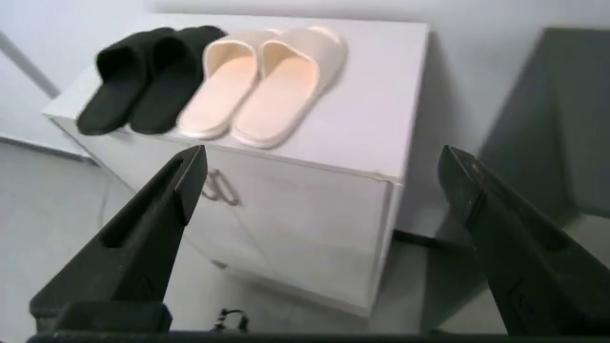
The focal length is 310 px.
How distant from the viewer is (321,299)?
851 millimetres

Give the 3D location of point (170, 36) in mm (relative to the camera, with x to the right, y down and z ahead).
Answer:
(-205, -206, 474)

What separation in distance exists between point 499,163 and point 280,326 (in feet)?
2.329

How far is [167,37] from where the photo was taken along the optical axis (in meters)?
0.474

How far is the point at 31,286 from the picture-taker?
3.473ft

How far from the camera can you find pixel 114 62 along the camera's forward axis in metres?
0.466

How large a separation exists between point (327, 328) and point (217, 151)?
2.271 ft

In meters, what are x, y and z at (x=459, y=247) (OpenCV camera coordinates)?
(0.320, 0.157, 0.636)

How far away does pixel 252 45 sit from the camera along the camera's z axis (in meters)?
0.446

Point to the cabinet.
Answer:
(371, 105)

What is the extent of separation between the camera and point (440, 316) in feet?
2.189

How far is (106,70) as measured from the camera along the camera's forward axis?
0.460m

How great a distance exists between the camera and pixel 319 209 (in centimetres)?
43.1
